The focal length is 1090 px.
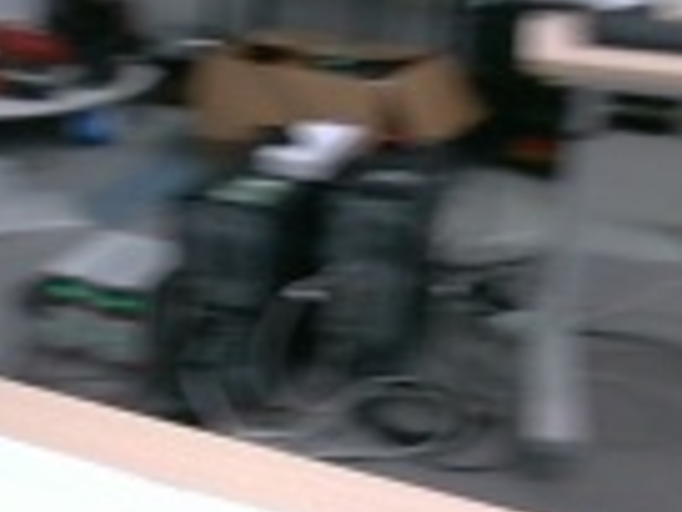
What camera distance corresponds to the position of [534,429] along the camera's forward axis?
1717 mm

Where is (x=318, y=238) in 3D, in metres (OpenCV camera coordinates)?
(-0.041, -0.029, 1.838)

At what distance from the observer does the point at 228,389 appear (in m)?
1.790

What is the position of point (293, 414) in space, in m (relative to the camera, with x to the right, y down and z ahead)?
(-0.082, 0.264, 1.820)

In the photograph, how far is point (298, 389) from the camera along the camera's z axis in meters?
1.890

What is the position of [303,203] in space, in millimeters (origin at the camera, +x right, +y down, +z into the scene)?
(-64, -85, 1772)

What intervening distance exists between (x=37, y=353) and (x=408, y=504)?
1.554m

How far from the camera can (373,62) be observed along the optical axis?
295.5 cm

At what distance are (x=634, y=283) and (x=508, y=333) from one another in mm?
479

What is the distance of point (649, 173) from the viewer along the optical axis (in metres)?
1.865

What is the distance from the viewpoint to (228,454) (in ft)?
1.784

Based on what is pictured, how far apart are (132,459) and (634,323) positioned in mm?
1912

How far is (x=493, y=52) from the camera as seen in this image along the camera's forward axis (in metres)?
2.933

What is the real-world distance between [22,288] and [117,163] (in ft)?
2.672

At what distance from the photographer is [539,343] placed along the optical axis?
1907 millimetres

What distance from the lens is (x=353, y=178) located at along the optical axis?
185.3cm
